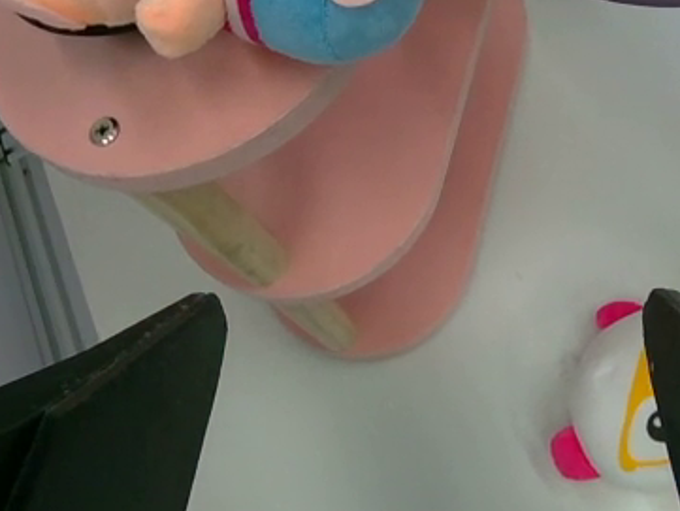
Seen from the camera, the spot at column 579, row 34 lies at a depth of 25.7 in.
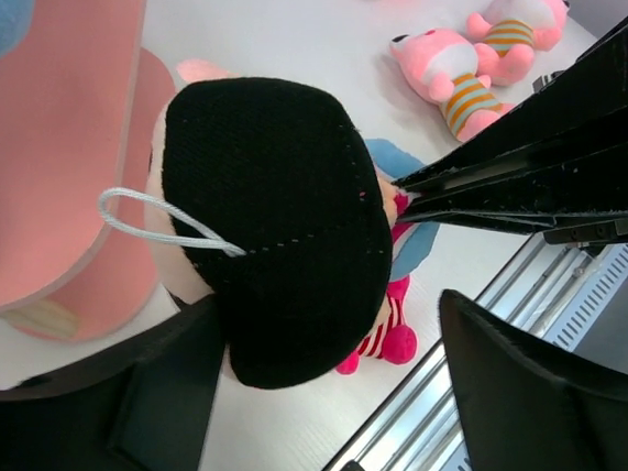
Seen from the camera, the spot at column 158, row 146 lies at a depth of 5.5 in.
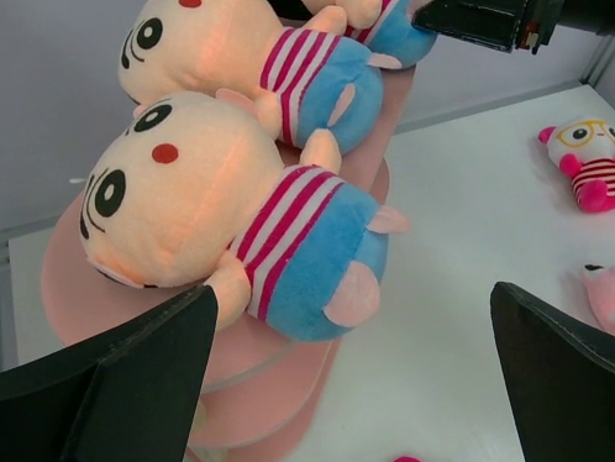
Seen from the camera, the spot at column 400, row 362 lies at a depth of 25.0 in.
